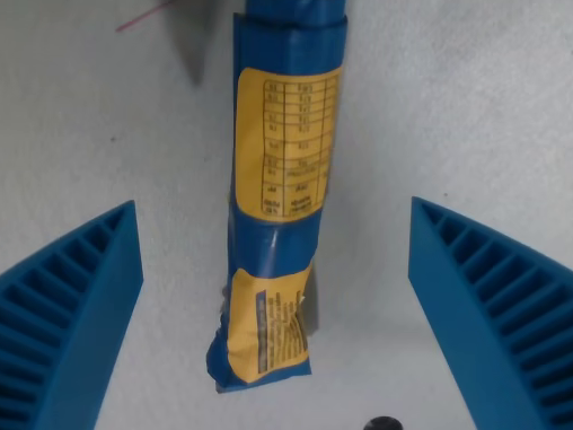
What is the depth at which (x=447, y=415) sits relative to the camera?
1.018 feet

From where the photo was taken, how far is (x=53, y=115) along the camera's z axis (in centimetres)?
23.8

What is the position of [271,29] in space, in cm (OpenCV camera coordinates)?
(-0.4, -5.3, 19.7)

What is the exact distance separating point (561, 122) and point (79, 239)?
18.7cm

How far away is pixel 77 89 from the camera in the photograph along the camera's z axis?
0.235 metres

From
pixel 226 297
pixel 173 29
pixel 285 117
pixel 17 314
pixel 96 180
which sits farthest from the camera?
pixel 226 297

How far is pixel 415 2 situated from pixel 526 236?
0.103 m

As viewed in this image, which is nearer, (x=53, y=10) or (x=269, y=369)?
(x=53, y=10)

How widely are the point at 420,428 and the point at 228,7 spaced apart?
8.02 inches

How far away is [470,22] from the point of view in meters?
0.230

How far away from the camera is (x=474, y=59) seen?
9.30 inches

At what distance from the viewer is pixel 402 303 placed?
0.924ft

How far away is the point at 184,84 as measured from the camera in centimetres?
23.6

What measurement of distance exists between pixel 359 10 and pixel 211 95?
58mm

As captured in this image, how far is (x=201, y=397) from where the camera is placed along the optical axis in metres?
0.300

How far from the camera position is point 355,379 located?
0.299 meters

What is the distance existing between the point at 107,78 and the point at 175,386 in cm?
13.7

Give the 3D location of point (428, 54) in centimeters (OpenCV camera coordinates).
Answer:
(4.9, -5.5, 23.5)

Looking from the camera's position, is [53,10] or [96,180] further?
[96,180]

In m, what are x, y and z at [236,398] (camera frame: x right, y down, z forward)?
(-0.022, 0.081, 0.301)

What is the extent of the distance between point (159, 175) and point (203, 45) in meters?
0.051

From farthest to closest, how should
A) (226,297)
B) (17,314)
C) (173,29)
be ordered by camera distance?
(226,297)
(173,29)
(17,314)

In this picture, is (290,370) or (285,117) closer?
(285,117)
